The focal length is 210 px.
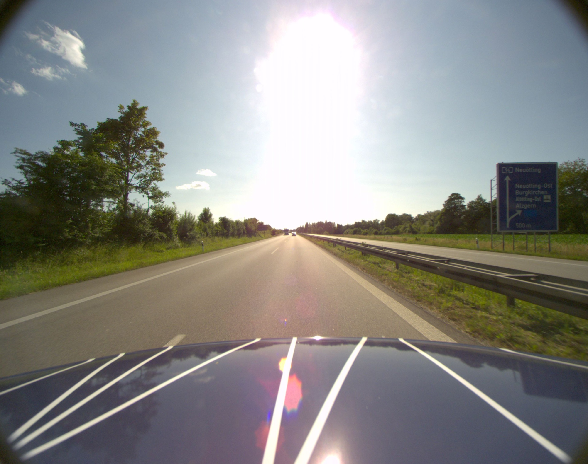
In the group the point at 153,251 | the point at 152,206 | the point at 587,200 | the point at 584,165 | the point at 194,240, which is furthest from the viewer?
the point at 584,165

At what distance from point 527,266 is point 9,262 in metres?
23.2

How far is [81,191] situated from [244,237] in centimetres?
3488

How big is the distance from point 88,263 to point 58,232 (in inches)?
83.1

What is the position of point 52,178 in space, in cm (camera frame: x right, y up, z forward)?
(-1202, 277, 1023)

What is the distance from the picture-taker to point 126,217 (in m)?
15.5

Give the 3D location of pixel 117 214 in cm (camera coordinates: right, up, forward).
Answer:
(-1606, 176, 1866)

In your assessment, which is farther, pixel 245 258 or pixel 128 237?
pixel 128 237

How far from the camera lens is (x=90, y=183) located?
11382mm

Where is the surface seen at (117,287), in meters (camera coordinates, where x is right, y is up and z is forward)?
(-6.08, -1.83, 7.06)

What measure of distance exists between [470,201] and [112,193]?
304 ft

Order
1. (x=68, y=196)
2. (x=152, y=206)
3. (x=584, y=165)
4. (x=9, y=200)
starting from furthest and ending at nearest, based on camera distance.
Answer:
(x=584, y=165), (x=152, y=206), (x=68, y=196), (x=9, y=200)

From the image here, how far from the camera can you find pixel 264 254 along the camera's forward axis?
15495 mm

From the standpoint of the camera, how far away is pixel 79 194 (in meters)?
11.5

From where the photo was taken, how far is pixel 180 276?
8591mm

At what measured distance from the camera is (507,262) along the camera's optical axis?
10.6 m

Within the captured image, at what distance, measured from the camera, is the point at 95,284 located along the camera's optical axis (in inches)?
304

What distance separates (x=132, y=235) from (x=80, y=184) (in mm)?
5026

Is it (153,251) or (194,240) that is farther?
(194,240)

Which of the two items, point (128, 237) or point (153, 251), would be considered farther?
point (153, 251)

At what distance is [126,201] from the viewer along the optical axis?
55.2 feet

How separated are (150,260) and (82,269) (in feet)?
12.7

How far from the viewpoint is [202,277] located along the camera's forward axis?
8363 mm
